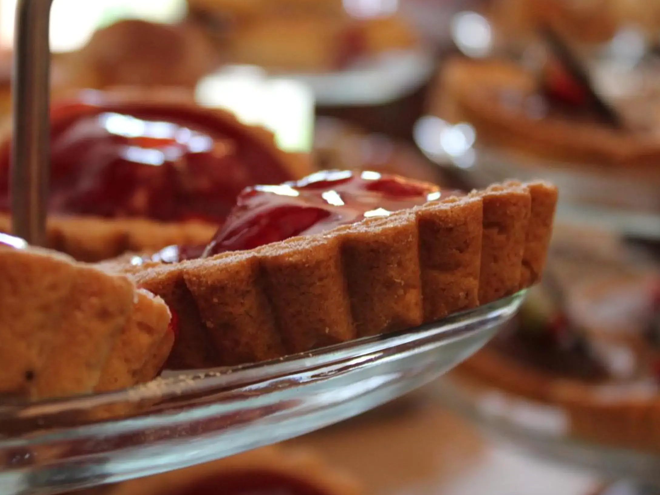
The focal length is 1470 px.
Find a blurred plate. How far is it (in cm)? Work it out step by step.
Location: (371, 78)
Edge pixels: (282, 76), (433, 67)
Size in pixels = √((433 − 282)² + (76 − 67)²) = 151 px
True size ≈ 8.0 cm
Depth = focal length × true size ÷ size in pixels = 1470 × 8.0 ÷ 151 = 77.9 cm
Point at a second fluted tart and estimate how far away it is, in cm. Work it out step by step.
Location: (345, 262)
Edge pixels: (144, 288), (549, 222)
Size in pixels = √((549 − 144)² + (288 − 222)²) = 410 px
True size ≈ 9.1 cm
Depth = focal length × true size ÷ size in pixels = 1470 × 9.1 ÷ 410 = 32.6 cm
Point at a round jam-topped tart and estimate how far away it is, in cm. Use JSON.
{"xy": [145, 162], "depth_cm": 37.9}
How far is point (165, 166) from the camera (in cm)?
38.1
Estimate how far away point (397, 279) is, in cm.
32.4
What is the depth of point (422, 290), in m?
0.327
